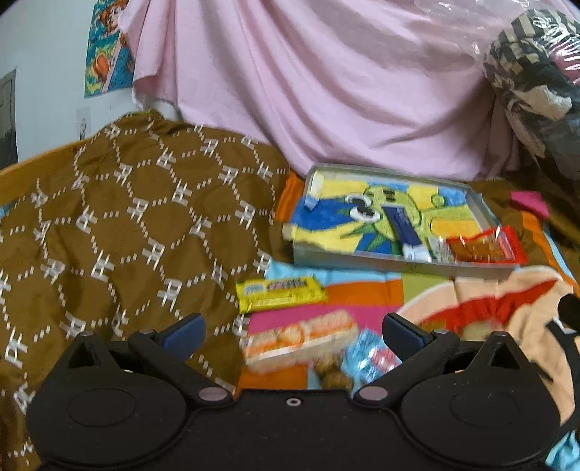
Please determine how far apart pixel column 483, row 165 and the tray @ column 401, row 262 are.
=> 43.0 cm
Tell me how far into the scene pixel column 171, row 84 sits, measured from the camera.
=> 51.7 cm
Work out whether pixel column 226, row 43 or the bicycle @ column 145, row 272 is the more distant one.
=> bicycle not visible
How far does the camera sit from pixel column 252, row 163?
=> 42.8 cm
